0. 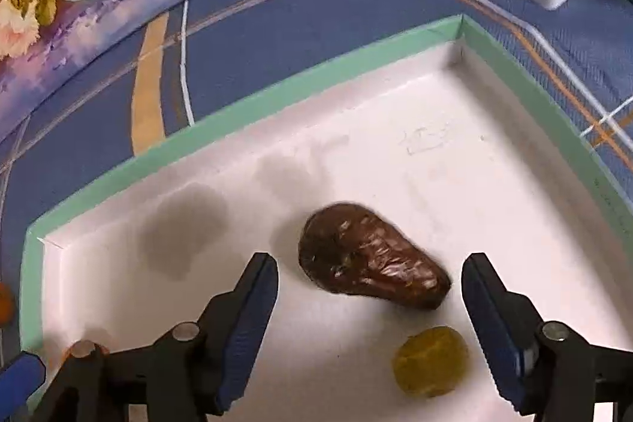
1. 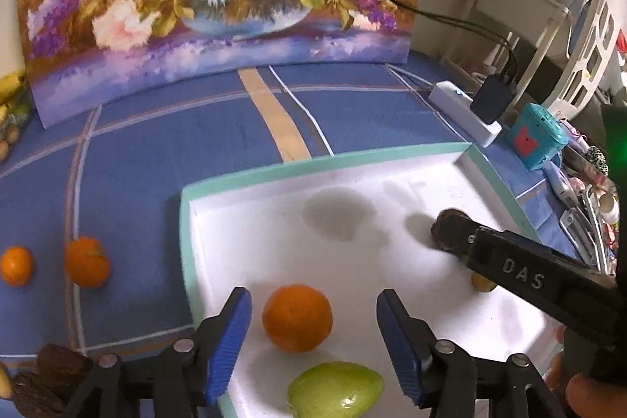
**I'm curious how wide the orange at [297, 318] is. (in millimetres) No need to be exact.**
approx. 39mm

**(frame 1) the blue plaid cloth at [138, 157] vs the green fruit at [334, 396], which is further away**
the blue plaid cloth

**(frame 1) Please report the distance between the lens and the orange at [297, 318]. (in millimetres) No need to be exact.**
approx. 133mm

